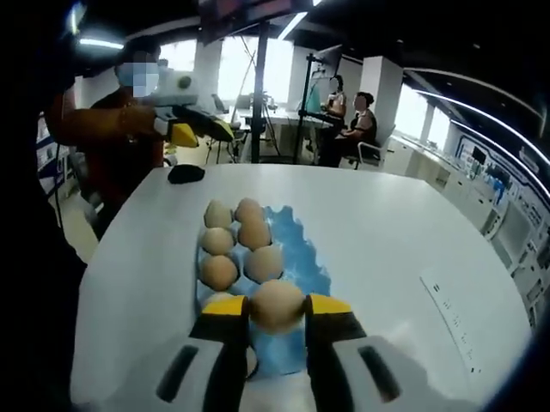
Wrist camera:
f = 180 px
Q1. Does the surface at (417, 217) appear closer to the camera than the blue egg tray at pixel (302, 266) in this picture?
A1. No

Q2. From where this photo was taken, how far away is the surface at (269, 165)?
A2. Somewhere near 535 mm.

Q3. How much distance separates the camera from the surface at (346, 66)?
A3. Close to 3093 mm.

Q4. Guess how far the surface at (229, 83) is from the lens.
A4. Somewhere near 3160 mm.

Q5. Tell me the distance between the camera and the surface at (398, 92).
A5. I'd estimate 2813 mm.

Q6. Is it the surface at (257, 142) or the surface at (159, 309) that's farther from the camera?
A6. It would be the surface at (257, 142).

